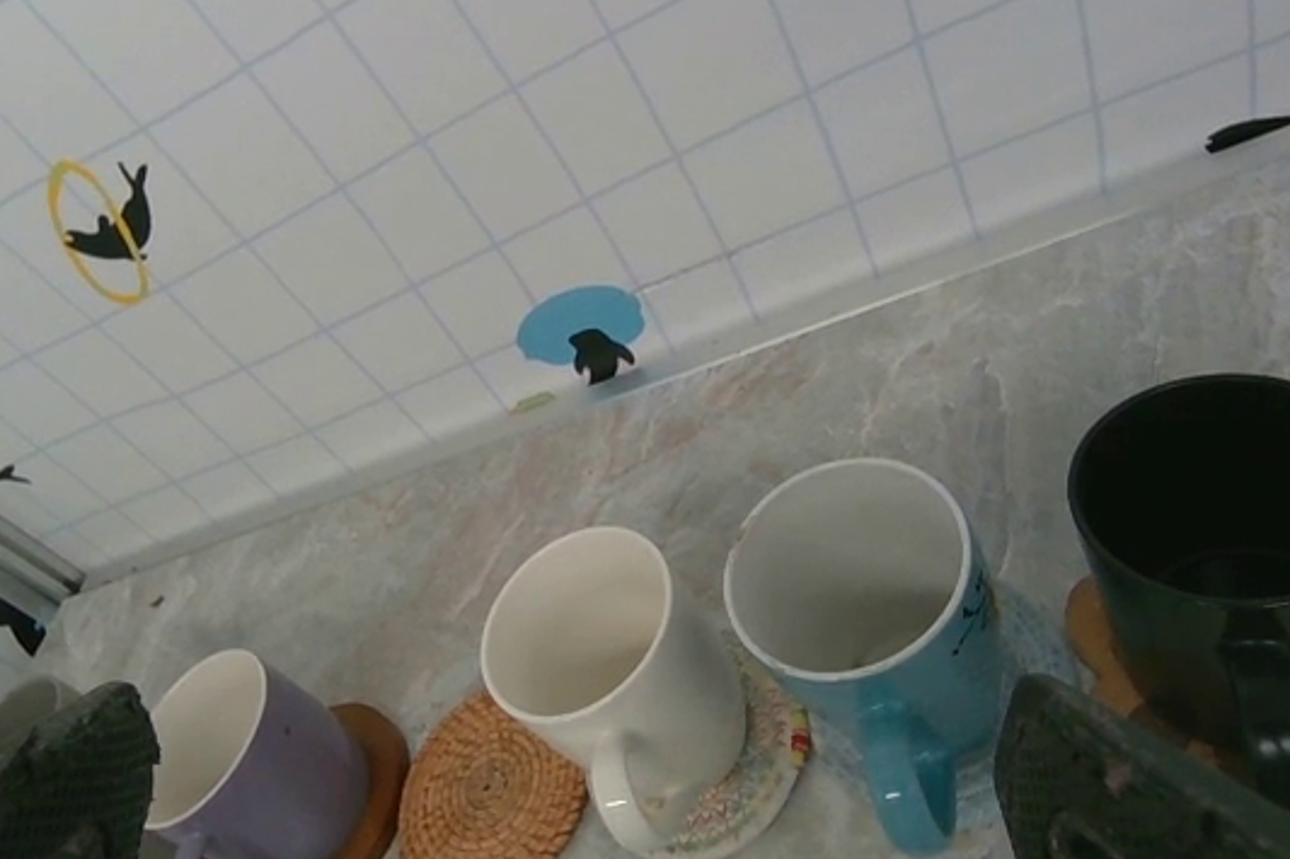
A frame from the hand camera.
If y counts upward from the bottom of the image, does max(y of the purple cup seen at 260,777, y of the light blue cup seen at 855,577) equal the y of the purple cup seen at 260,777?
no

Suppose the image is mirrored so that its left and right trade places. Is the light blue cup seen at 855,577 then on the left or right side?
left

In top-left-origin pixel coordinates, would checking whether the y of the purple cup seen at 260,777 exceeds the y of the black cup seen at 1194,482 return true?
yes

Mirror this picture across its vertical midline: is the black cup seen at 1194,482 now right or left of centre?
left

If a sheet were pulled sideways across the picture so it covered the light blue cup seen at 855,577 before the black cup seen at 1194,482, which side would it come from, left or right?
left

